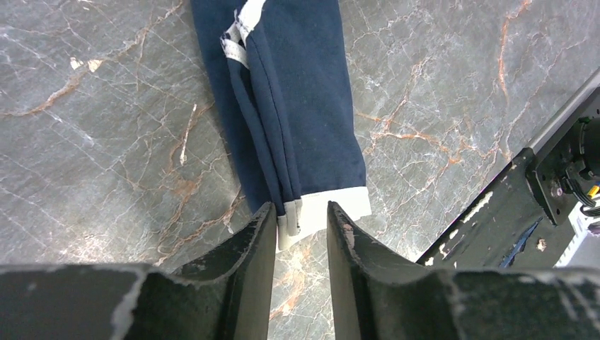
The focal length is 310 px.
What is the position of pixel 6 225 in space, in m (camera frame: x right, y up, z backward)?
(-0.128, -0.023, -0.130)

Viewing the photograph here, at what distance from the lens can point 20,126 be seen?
0.133 m

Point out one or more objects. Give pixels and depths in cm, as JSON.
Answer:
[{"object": "underwear", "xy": [305, 105], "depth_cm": 18.3}]

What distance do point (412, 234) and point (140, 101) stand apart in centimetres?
19.8

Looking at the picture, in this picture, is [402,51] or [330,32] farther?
[402,51]

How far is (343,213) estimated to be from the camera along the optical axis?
12.9cm

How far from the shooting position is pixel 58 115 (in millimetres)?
139

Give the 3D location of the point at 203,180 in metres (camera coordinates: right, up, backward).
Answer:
(-0.055, -0.005, -0.166)

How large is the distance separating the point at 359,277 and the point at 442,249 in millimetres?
201

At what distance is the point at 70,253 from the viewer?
138mm

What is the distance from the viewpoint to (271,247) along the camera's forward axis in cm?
13.5

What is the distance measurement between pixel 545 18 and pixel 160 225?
1.381 feet

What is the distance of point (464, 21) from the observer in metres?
0.268

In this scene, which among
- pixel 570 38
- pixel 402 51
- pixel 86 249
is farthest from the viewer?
pixel 570 38

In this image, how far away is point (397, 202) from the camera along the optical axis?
0.224 meters

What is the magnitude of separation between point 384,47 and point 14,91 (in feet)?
0.709

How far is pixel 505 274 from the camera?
0.033 metres

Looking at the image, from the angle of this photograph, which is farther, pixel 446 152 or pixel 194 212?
pixel 446 152
